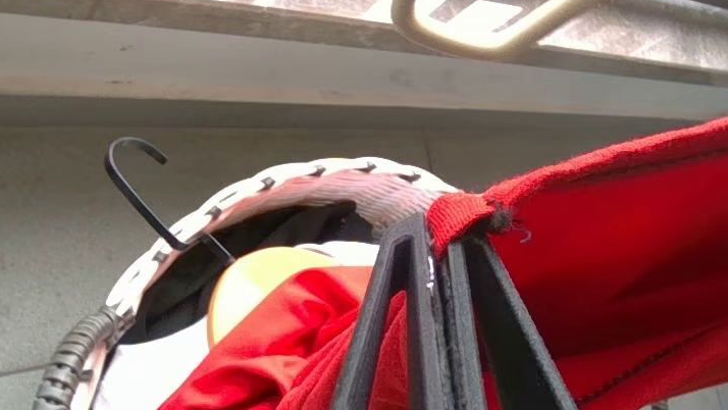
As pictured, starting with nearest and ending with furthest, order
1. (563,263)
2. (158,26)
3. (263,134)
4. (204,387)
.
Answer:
(563,263), (204,387), (158,26), (263,134)

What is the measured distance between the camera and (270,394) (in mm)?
346

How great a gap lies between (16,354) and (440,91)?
1.810 feet

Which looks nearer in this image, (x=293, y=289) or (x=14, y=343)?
(x=293, y=289)

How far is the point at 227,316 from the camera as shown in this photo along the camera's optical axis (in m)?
0.379

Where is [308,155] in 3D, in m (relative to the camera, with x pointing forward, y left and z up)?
(0.868, 0.072, 0.063)

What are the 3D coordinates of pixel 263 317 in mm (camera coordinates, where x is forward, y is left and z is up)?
(371, 57, -64)

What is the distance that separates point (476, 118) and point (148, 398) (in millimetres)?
723

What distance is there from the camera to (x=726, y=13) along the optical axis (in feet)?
3.356

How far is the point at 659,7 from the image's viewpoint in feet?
2.963

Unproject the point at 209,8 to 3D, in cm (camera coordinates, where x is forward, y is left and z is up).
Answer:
(51.6, 11.7, 14.7)

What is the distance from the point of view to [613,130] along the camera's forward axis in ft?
4.054

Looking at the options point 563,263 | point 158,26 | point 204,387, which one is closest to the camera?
point 563,263

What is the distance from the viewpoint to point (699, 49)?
94.6 cm

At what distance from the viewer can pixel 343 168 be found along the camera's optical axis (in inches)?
17.78

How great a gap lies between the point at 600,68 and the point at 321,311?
59.5 centimetres

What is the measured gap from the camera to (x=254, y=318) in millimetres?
371

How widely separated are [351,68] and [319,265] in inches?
13.48

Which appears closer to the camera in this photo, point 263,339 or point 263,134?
point 263,339

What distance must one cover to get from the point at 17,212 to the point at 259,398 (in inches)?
17.18

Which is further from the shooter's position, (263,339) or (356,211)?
(356,211)

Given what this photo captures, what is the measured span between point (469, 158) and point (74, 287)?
60.2 centimetres

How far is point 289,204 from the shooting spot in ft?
1.575
